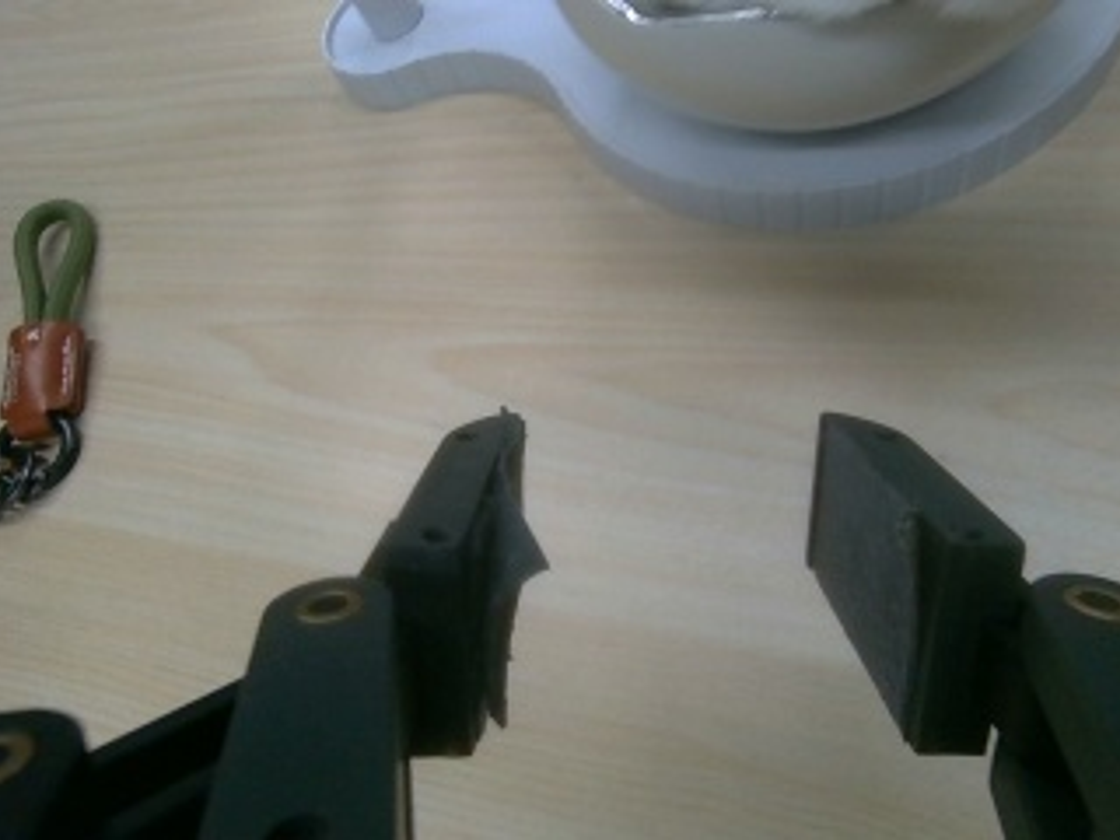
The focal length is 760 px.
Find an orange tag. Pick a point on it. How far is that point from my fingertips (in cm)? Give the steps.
Where the fingertips would meet: at (661, 464), depth ≈ 11.2 cm
Orange tag: at (47, 344), depth ≈ 24.7 cm
Forward = object depth − fingertip depth = 24.7 − 11.2 = 13.5 cm
Right of the fingertips ≈ -19.0 cm
Down from the fingertips ≈ -3.1 cm
Total distance = √(forward² + right² + down²) = √(13.5² + (-19.0)² + (-3.1)²) = 23.5 cm
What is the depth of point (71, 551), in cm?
22.6
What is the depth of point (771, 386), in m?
0.187
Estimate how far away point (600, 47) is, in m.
0.176
